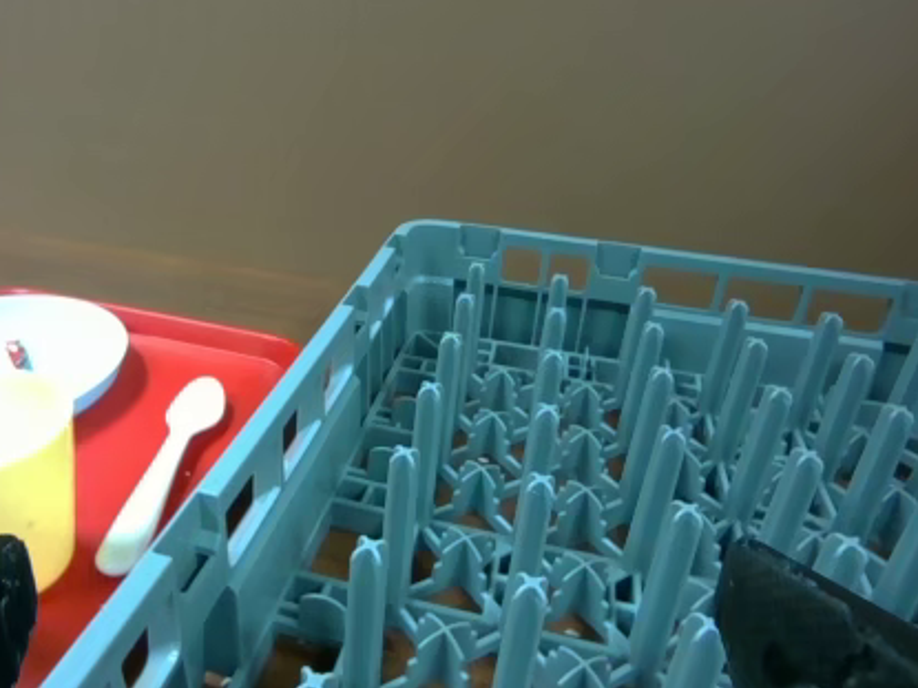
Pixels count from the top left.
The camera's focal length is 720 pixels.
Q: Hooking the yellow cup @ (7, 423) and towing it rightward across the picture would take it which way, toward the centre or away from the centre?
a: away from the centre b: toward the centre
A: b
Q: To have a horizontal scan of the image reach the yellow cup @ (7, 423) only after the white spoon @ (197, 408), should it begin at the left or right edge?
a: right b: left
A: a
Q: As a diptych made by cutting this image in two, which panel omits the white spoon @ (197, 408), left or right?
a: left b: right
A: b
